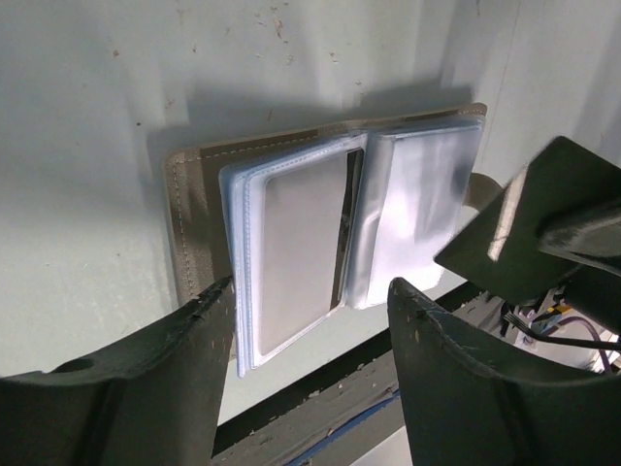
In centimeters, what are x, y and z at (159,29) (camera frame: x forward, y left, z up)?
(11.6, 4.2, 5.7)

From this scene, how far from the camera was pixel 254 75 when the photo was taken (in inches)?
5.44

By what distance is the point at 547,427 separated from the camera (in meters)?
0.052

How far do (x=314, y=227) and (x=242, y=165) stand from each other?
48 mm

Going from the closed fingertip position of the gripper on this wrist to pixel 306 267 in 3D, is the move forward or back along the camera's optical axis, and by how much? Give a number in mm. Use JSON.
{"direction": "forward", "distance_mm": 31}

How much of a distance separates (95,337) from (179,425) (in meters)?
0.086

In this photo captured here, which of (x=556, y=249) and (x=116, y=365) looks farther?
(x=556, y=249)

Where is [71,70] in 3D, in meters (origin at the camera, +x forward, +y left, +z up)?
(0.110, 0.063, 0.043)

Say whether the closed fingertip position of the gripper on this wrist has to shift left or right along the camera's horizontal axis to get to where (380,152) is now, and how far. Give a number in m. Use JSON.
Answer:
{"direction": "right", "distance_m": 0.028}

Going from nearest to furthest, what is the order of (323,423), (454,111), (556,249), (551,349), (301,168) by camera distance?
(301,168) → (556,249) → (454,111) → (323,423) → (551,349)

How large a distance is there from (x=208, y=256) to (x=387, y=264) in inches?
3.61

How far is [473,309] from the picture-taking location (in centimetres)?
32.8

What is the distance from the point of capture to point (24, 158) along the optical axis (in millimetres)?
114

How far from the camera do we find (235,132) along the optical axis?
0.145 metres

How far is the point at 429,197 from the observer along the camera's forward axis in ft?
0.649

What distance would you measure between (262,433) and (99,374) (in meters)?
0.205

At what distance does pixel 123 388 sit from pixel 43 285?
93 mm

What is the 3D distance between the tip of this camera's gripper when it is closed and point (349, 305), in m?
0.073

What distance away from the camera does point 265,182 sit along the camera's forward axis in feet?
0.457

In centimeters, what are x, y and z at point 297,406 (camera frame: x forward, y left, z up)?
(25.4, 0.8, -10.5)

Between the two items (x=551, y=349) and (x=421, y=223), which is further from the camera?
(x=551, y=349)

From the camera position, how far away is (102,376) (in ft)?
0.206

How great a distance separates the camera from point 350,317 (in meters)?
0.241

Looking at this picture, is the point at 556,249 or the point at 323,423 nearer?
the point at 556,249

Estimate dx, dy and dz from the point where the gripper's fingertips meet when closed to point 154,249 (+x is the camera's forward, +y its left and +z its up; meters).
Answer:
(0.000, 0.056, 0.013)

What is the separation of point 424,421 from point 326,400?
182 mm

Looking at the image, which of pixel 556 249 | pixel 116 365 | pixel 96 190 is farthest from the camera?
pixel 556 249
